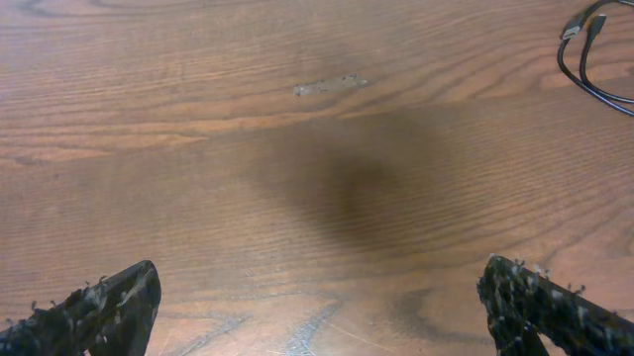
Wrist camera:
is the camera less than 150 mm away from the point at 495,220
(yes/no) no
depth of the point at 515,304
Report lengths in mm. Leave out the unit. 79
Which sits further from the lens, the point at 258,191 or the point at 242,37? point at 242,37
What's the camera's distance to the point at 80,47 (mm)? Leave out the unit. 399
